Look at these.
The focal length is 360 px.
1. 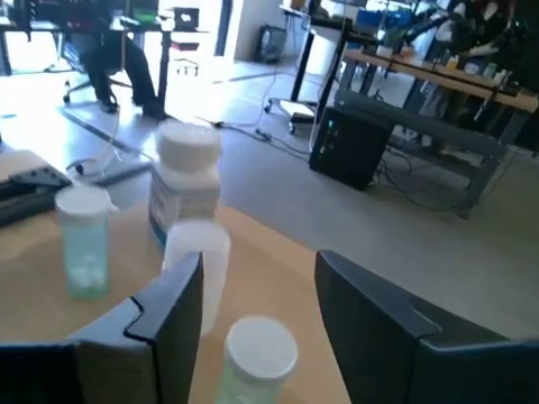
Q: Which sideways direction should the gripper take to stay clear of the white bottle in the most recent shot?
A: right
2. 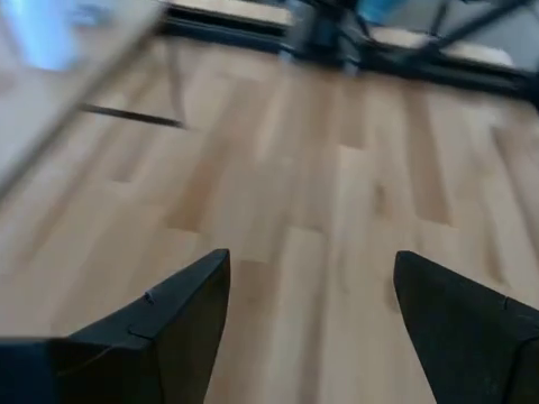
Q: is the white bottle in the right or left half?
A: left
